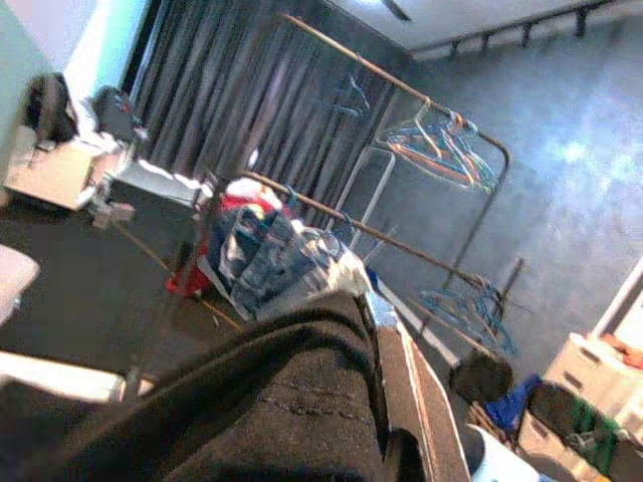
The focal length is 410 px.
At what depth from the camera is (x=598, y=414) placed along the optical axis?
3.671ft

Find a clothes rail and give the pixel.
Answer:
(402, 85)

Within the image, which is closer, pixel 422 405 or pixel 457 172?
pixel 422 405

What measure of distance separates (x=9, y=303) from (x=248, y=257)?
660 mm

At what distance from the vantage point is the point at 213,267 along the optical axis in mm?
1004

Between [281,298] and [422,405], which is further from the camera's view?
[281,298]

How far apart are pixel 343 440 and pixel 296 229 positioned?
985 mm

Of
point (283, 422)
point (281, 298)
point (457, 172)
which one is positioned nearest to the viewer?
point (283, 422)

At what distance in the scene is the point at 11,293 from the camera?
104.9cm

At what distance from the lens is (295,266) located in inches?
39.07

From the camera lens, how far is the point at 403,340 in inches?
3.36

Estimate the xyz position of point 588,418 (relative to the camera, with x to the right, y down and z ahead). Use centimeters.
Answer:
(76.0, 51.5, 115.4)

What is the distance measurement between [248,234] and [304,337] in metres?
0.985

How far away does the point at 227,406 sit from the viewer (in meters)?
0.078

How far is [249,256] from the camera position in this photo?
3.346ft

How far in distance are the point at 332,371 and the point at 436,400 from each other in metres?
0.021

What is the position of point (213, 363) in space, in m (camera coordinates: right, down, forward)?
(-0.022, 0.025, 0.082)

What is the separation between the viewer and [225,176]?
3.034ft
